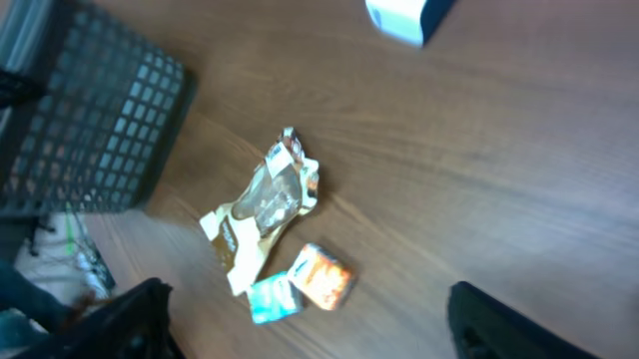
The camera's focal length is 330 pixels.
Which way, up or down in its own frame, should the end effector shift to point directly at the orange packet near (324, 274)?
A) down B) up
A
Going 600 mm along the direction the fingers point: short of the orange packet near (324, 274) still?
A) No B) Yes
A
